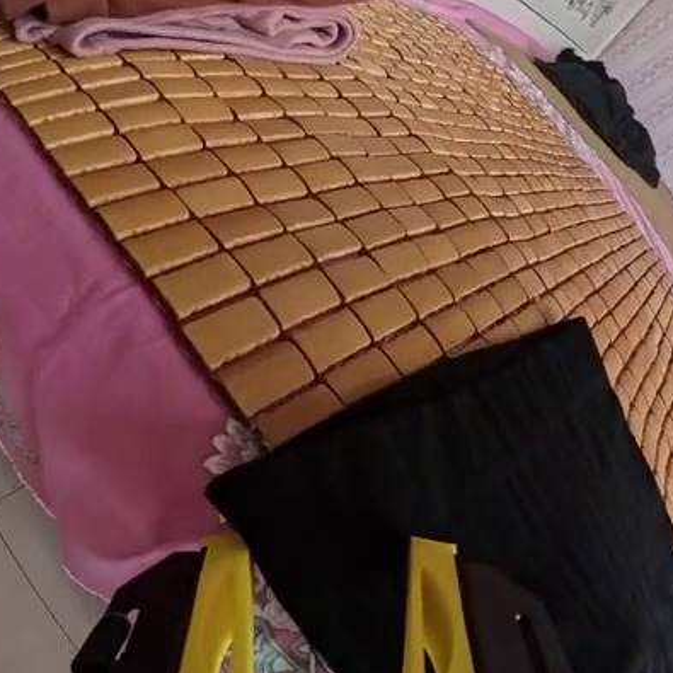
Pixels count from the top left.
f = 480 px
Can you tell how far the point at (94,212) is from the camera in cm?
23.3 cm
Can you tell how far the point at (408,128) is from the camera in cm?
47.7 cm
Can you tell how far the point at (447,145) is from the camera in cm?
50.8 cm
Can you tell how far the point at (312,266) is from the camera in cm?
28.0 cm
